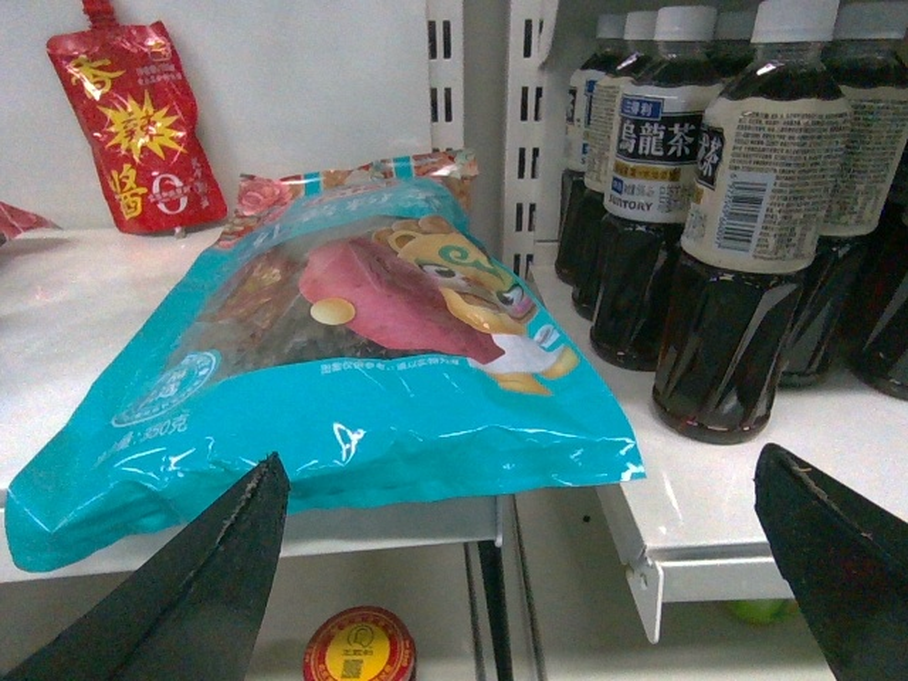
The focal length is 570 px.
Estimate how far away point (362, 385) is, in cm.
20.1
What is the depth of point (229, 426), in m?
0.191
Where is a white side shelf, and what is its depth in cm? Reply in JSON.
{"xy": [84, 284], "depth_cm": 39.3}
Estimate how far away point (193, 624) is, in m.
0.070
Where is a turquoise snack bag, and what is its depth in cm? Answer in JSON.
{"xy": [325, 385], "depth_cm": 20.1}
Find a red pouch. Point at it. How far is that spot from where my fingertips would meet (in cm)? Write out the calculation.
Where the fingertips would meet: pixel (520, 485), depth ≈ 10.0 cm
Red pouch: pixel (132, 129), depth ≈ 44.3 cm
Forward = object depth − fingertip depth = 44.3 − 10.0 = 34.3 cm
Right of the fingertips ≈ -27.6 cm
Down from the fingertips ≈ -20.3 cm
Straight-line distance = √(forward² + right² + down²) = √(34.3² + (-27.6)² + (-20.3)²) = 48.5 cm
